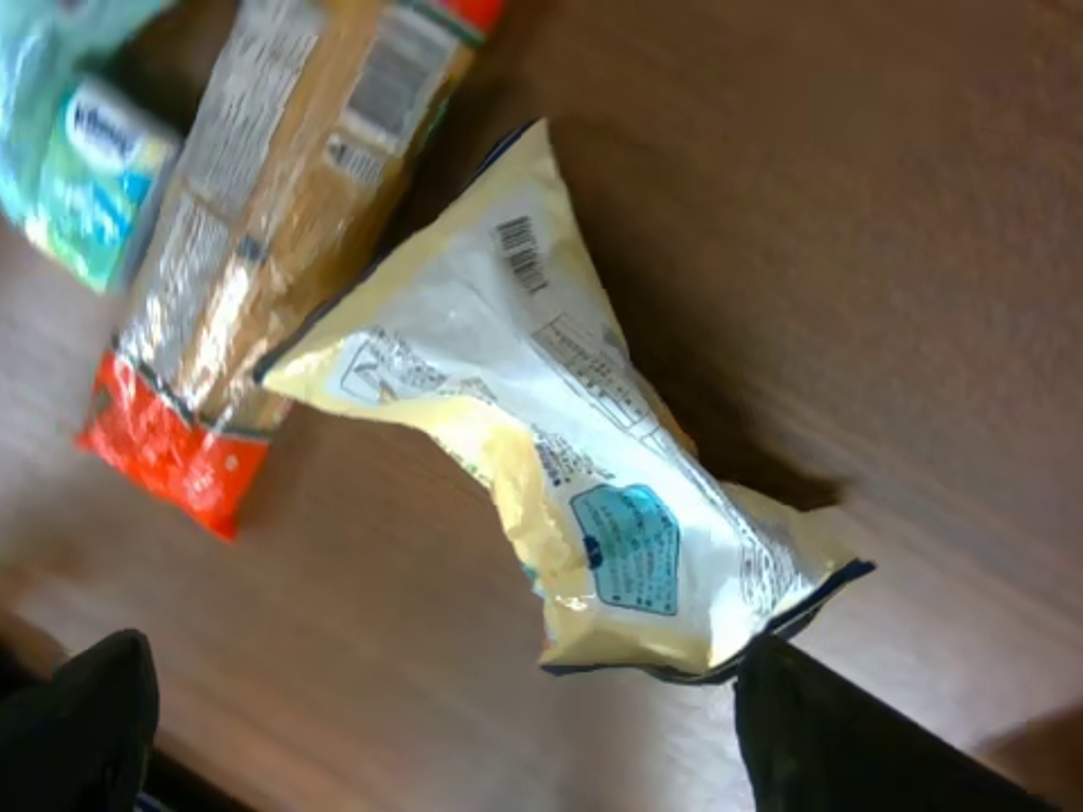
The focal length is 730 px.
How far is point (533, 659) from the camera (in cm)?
34.0
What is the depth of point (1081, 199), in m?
0.238
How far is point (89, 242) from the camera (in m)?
0.306
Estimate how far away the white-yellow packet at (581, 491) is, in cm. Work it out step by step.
Physical span ≈ 18.5 cm
Edge pixels: (400, 247), (717, 674)
Span in the image = √((717 − 400)² + (674 − 247)²) = 532 px
Distance from the camera = focal length × physical span / span in the image = 730 × 18.5 / 532 = 25.4 cm
